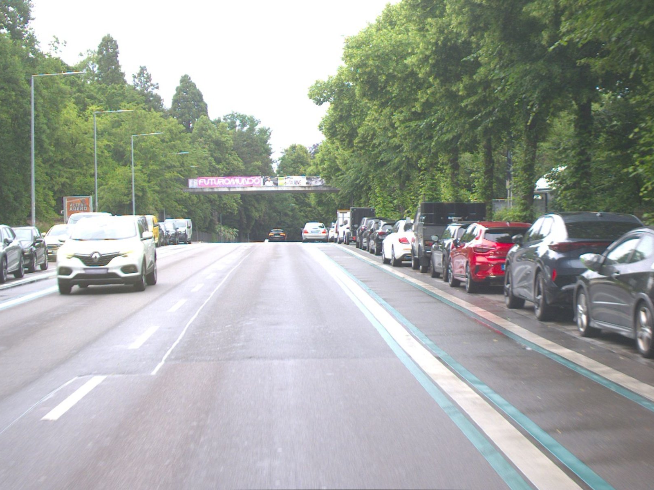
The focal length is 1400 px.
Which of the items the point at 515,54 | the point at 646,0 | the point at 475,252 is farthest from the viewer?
the point at 515,54

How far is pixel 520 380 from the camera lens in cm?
1307

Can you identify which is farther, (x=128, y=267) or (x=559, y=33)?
(x=559, y=33)

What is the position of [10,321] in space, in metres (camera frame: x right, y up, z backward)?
(-4.86, -1.17, -21.53)

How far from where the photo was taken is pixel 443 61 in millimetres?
39914

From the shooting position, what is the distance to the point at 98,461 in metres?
8.89

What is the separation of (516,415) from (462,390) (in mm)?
1512

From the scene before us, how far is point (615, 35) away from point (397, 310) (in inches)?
369

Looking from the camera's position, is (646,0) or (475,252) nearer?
(646,0)

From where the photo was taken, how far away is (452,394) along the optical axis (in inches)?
480

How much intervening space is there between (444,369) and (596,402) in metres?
2.99

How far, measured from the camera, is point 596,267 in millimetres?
16890

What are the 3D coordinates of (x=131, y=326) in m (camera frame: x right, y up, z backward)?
(-2.80, -1.15, -20.00)

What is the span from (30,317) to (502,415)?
12.7 meters

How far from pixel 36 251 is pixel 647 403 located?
1184 inches

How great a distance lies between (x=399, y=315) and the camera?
21.3 meters

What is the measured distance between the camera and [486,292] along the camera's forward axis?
2712 centimetres

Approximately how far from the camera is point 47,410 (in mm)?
11230

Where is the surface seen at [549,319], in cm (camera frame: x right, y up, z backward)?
(322, -108, -2021)

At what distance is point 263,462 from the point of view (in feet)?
28.6

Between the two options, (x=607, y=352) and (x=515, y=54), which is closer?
(x=607, y=352)

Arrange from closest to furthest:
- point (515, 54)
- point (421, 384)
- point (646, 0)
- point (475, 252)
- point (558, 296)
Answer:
point (421, 384) → point (558, 296) → point (646, 0) → point (475, 252) → point (515, 54)

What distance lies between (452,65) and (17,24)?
45934mm
